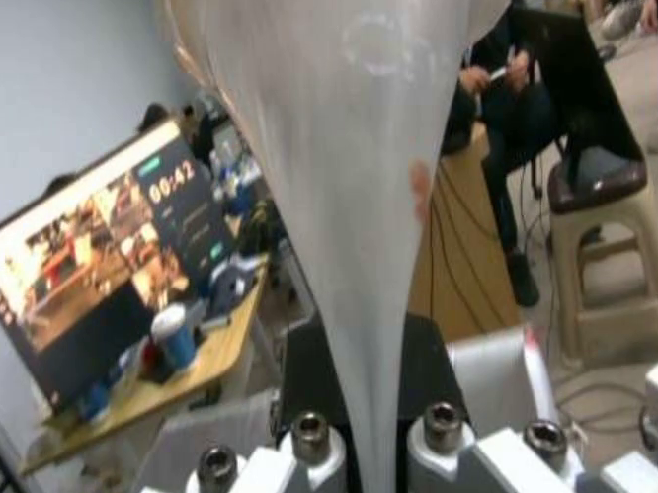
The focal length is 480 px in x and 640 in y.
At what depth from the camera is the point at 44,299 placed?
3.774 feet

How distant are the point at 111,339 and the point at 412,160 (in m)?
1.31

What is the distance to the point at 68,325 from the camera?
118.2cm

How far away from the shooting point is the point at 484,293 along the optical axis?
1550 millimetres

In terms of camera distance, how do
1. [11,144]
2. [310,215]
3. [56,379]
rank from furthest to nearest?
1. [11,144]
2. [56,379]
3. [310,215]

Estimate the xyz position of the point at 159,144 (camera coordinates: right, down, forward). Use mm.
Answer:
(-480, -214, 1357)

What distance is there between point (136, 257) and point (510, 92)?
4.353 feet

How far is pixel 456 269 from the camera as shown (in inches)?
59.95

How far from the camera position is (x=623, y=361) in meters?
1.53

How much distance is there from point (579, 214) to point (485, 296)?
32.5 cm

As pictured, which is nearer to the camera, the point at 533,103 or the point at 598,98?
the point at 598,98

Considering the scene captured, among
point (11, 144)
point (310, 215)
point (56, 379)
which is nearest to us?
point (310, 215)

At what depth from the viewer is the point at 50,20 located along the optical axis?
3.67 m

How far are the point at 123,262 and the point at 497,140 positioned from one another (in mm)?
1283

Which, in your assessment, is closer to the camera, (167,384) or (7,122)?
(167,384)

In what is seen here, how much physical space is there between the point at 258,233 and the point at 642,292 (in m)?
1.23

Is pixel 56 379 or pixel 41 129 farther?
pixel 41 129

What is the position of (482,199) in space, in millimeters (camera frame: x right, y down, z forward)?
(456, -103, 1463)

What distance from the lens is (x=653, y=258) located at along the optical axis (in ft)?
4.65

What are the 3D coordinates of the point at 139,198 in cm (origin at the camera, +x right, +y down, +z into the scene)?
(-52.2, -9.8, 131.7)

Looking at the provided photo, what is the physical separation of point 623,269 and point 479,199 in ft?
2.00

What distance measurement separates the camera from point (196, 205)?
4.680ft

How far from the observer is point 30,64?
11.223 feet
